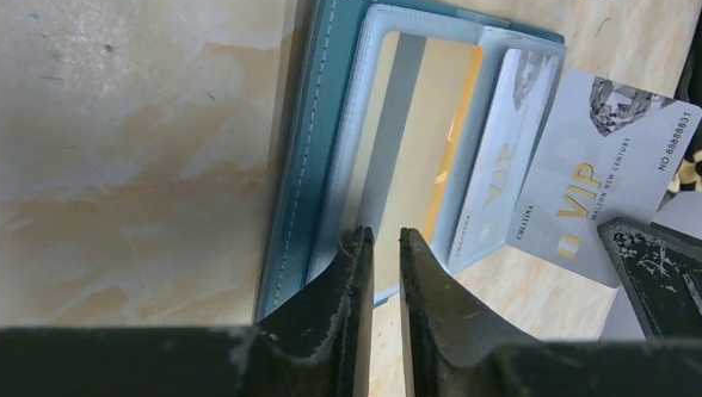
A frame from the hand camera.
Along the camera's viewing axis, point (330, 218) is 5 inches out.
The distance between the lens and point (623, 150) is 8 inches.
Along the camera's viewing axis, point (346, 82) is 5 inches out.
